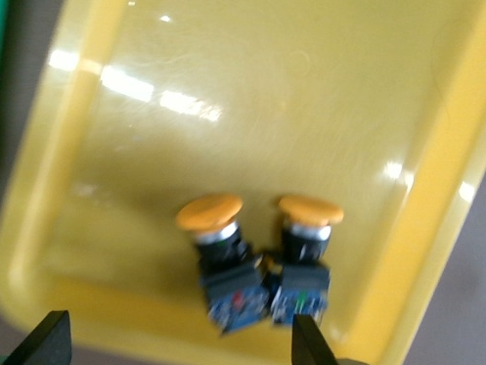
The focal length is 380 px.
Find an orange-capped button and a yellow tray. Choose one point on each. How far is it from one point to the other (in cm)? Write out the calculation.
Orange-capped button: pixel (303, 210), depth ≈ 23.1 cm
Yellow tray: pixel (345, 76), depth ≈ 24.5 cm
Gap in the image plane ≈ 9.1 cm
Depth gap = 24.5 - 23.1 = 1.4 cm
Distance = √(gap in the image plane² + depth gap²) = √(9.1² + 1.4²) = 9.2 cm
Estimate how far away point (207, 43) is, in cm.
22.7
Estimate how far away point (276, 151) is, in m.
0.245
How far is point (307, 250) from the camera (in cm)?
23.1
